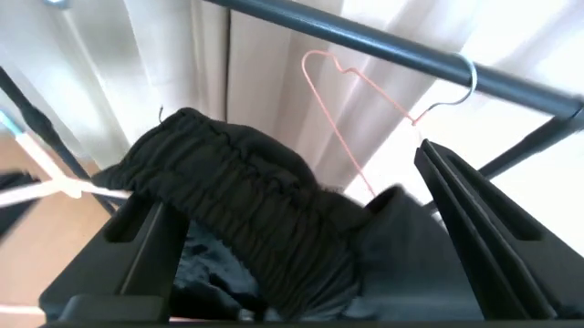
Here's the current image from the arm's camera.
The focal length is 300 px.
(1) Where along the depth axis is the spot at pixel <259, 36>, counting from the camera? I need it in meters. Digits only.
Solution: 0.642
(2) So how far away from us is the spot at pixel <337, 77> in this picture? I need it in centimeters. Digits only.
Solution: 72.7
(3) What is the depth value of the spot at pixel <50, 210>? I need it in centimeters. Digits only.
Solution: 123.8
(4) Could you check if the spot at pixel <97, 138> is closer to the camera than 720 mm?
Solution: No
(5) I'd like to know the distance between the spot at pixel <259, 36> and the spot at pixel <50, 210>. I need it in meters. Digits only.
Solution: 1.226
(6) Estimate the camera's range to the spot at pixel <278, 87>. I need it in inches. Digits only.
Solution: 31.6
